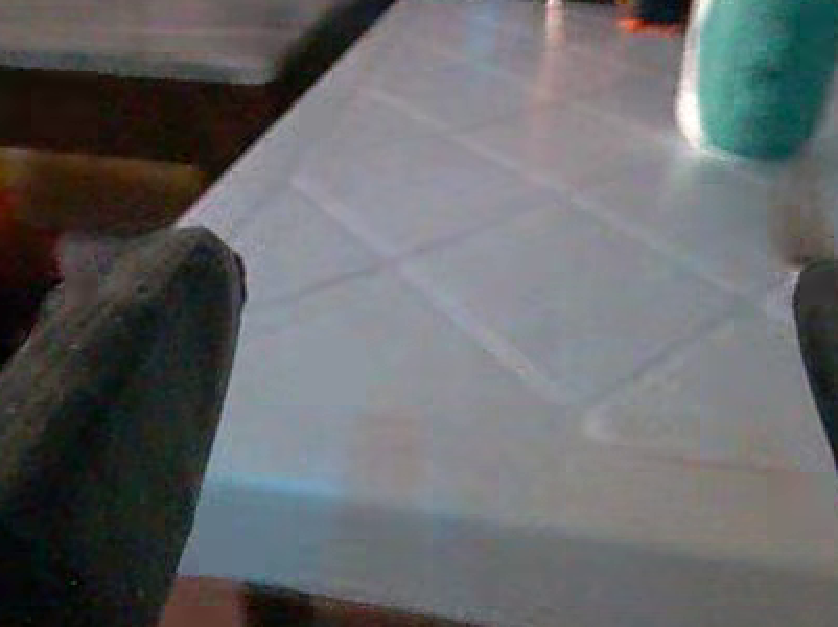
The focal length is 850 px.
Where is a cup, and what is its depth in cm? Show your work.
Position in the image: (763, 28)
Opposite edges: (686, 47), (831, 76)
Span in the image = √((831 − 686)² + (76 − 47)²) = 148 px
Actual span ≈ 7.6 cm
Distance = focal length × actual span / span in the image = 850 × 7.6 / 148 = 43.6 cm
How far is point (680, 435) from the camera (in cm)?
24.7
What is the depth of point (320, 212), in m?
0.374
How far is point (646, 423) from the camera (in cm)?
25.2
